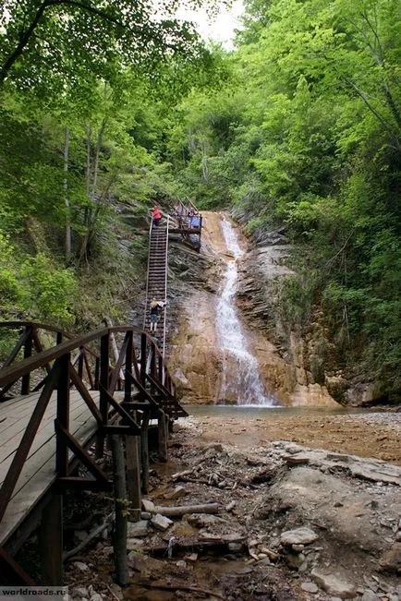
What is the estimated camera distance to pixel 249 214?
24375 mm

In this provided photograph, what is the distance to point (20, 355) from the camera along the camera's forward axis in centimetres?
867

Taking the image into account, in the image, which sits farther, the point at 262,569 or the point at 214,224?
the point at 214,224

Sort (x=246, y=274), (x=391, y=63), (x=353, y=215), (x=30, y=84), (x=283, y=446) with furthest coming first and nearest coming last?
(x=246, y=274) → (x=353, y=215) → (x=391, y=63) → (x=283, y=446) → (x=30, y=84)

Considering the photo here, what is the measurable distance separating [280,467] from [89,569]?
3103 millimetres

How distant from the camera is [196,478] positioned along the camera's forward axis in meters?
5.66

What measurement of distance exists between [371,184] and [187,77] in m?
10.5

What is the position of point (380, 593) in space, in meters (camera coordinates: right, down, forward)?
(1.41, 2.29, 2.96)

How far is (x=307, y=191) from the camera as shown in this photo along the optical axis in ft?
63.9

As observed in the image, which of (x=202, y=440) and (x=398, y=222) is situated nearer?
(x=202, y=440)

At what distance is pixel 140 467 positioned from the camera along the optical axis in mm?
5840

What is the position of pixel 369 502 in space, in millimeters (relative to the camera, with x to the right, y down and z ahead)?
(1815, 2178, 4074)

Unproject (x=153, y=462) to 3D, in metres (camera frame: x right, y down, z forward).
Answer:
(-0.82, 2.85, 6.64)

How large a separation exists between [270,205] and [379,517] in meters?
19.9

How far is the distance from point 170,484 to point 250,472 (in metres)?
1.23

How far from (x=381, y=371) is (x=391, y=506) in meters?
9.76

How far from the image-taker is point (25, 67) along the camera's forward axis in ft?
18.2

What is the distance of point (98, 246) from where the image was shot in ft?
54.4

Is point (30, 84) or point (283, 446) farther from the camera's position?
point (283, 446)

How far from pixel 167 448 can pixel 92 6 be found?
7.27 m

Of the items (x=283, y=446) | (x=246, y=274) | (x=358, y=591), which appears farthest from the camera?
(x=246, y=274)

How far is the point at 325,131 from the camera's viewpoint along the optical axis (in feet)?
64.2

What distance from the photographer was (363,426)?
9.02 metres
